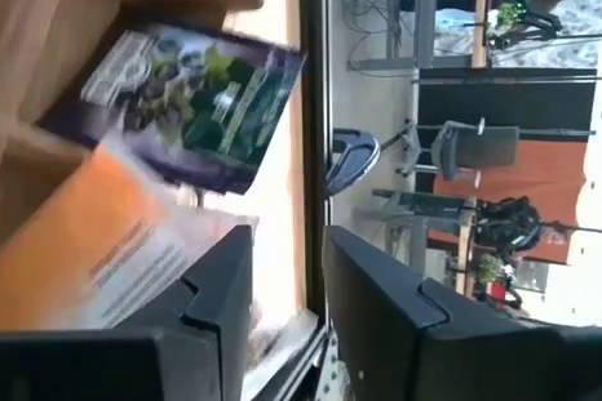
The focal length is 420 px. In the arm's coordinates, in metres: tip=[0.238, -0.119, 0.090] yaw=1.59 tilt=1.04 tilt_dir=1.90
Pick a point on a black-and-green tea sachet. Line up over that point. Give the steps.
Black-and-green tea sachet: at (195, 99)
Going straight down, the gripper lands at: (67, 205)
Gap right in the picture ≈ 0.015 m
Gap up in the picture ≈ 0.040 m
Picture right, in the arm's axes = (cos(yaw), sin(yaw)) = (cos(1.59), sin(1.59)) = (-0.019, 1.000)
Picture up, in the arm's axes = (-sin(yaw), cos(yaw)) = (-1.000, -0.019)
Move = gap right * picture right + gap up * picture up = 0.015 * (-0.019, 1.000) + 0.040 * (-1.000, -0.019) = (-0.040, 0.014) m
Target = tip + move = (0.238, -0.119) + (-0.040, 0.014) = (0.198, -0.105) m
Length of the move = sqrt((-0.040)^2 + 0.014^2) = 0.042 m
Already lined up (within 0.02 m)? 0.042 >= 0.02, so no
